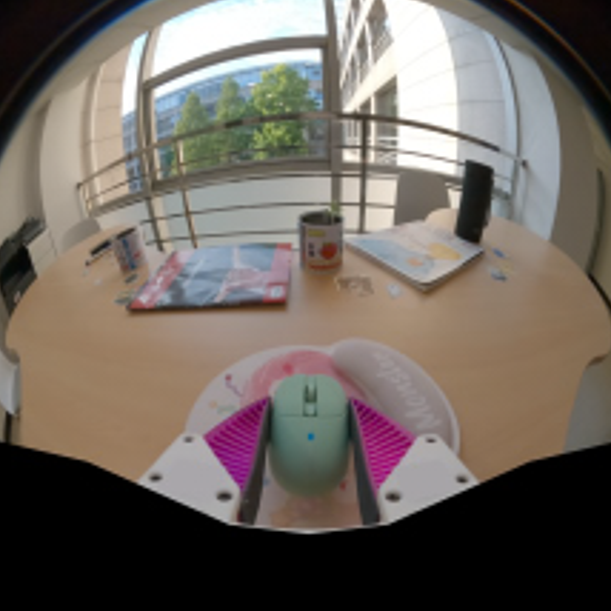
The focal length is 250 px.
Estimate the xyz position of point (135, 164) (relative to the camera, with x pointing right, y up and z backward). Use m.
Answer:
(-1.482, 1.231, -1.503)

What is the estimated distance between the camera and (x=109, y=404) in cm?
20.9

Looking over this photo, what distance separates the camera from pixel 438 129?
1.16m

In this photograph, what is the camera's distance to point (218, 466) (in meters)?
0.08

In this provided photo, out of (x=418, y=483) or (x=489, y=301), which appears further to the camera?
(x=489, y=301)

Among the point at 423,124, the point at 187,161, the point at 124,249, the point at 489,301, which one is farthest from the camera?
the point at 187,161

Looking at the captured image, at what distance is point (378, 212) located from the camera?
1.65 m

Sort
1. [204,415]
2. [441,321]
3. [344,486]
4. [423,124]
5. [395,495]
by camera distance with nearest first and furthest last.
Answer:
1. [395,495]
2. [344,486]
3. [204,415]
4. [441,321]
5. [423,124]

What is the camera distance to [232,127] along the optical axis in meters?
1.33

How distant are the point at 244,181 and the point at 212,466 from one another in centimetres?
184.3

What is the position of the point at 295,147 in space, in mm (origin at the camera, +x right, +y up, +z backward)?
(-72, 1089, -1469)

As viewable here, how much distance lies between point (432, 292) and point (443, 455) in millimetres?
326

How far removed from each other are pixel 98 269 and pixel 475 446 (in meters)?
0.85

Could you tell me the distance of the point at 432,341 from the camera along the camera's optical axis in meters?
0.28

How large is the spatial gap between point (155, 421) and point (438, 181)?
1504 millimetres

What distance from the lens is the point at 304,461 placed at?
4.56 inches

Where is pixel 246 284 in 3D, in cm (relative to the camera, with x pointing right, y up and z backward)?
(-9.0, 3.3, -37.9)

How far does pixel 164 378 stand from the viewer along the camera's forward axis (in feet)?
0.81

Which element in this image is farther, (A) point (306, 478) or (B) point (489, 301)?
(B) point (489, 301)

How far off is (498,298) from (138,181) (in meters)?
2.46

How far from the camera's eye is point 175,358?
0.27 m

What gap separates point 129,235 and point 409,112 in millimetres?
1782

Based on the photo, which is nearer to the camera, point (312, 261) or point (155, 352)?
point (155, 352)
